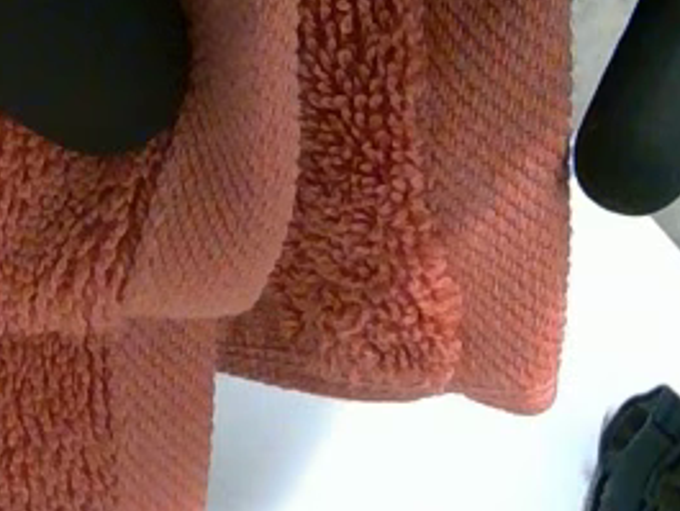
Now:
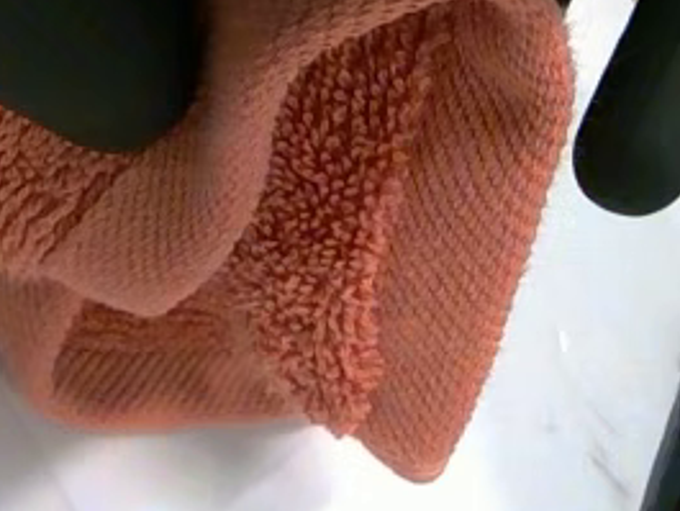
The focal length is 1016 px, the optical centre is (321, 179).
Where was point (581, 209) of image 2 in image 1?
hidden
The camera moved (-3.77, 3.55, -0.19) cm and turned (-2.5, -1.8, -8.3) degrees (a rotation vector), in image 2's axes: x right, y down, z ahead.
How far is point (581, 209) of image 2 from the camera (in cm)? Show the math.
Same point in image 1: hidden, so can't triangulate
Depth by eye ≈ 36.4 cm
